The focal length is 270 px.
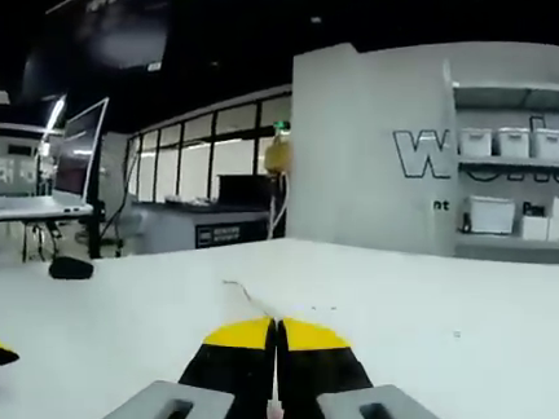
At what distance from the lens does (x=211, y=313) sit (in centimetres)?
38.6

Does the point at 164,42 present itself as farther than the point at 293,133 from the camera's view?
No

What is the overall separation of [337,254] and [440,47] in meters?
2.59

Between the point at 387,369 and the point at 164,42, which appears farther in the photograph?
the point at 164,42

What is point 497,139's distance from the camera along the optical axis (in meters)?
1.57

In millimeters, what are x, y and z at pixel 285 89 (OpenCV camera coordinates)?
(93, -1660, 3551)

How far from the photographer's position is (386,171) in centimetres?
247.5

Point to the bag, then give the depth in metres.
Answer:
(245, 294), 0.482 metres

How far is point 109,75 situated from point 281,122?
3.20 meters

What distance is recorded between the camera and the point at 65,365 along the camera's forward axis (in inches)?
7.07

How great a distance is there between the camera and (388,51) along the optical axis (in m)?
2.37

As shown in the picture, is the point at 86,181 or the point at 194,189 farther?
the point at 194,189

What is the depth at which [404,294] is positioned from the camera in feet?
1.59

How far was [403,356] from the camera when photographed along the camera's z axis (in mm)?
268

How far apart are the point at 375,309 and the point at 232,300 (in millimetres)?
243

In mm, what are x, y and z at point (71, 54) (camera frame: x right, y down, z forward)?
(-551, -405, 481)

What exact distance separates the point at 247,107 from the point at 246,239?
233.0cm

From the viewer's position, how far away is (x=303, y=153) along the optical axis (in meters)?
2.86
